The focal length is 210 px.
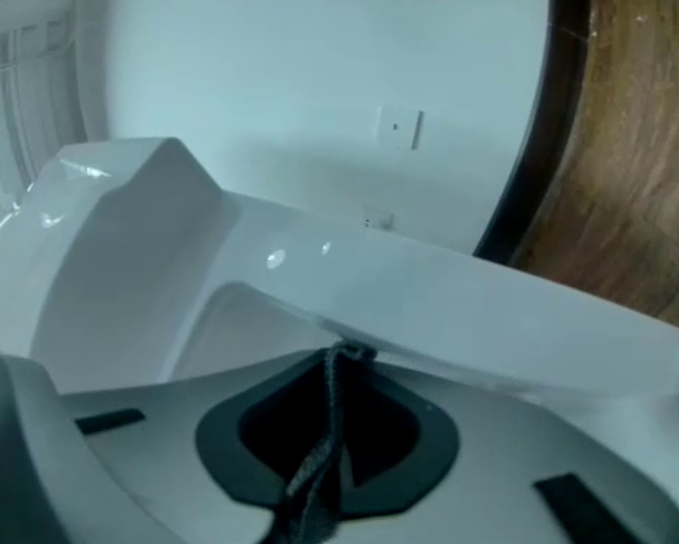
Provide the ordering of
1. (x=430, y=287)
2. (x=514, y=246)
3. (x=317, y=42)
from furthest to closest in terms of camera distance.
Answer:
(x=514, y=246), (x=317, y=42), (x=430, y=287)

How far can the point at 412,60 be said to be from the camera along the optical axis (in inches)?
12.27

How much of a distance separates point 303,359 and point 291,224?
0.196 feet

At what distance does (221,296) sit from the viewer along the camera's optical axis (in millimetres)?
78

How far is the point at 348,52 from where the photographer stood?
333 millimetres

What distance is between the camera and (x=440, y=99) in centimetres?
34.7

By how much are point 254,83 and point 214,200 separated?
2.010 feet

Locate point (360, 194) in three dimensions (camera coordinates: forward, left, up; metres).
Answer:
(0.554, -0.057, 0.207)

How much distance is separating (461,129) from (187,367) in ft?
1.841

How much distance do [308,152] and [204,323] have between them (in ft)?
1.849

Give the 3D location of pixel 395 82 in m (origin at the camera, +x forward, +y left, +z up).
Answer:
(0.353, -0.126, 0.405)

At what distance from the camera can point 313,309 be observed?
0.071m

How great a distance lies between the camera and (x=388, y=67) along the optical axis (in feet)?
1.103

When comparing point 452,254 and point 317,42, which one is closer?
point 452,254

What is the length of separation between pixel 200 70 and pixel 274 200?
517mm

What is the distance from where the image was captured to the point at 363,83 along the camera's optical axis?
0.374m

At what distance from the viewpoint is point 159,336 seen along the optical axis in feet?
0.236

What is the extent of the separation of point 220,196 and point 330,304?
77 mm

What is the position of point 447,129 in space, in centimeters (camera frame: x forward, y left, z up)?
(38.2, -24.1, 30.6)

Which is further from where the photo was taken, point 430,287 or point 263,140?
point 263,140

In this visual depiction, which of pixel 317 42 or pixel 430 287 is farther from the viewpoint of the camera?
pixel 317 42

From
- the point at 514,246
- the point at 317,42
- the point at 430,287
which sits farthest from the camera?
the point at 514,246

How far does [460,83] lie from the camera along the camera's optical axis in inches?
12.29
